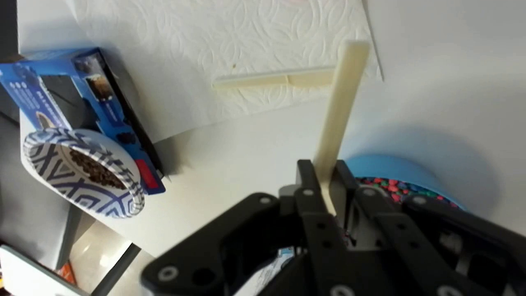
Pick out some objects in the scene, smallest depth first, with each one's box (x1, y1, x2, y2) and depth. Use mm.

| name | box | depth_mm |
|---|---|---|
| blue bowl | [346, 155, 466, 210] | 248 |
| white paper towel | [69, 0, 371, 142] | 304 |
| blue cardboard box | [0, 48, 166, 194] | 327 |
| blue white patterned bowl | [23, 128, 145, 218] | 356 |

